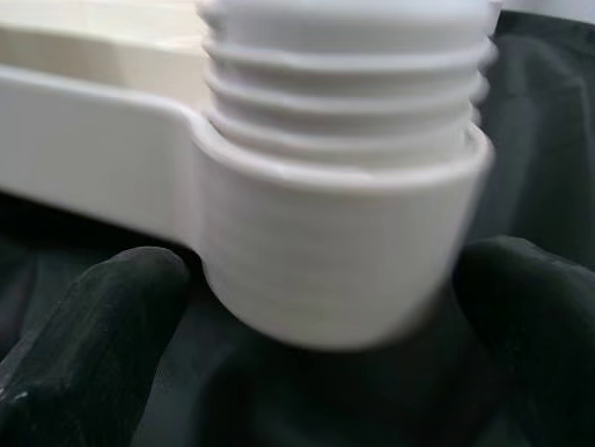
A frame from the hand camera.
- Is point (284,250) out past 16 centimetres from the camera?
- No.
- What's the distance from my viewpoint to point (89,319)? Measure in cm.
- About 6.4 centimetres from the camera.
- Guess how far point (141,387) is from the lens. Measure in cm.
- Looks like 7.6 centimetres.
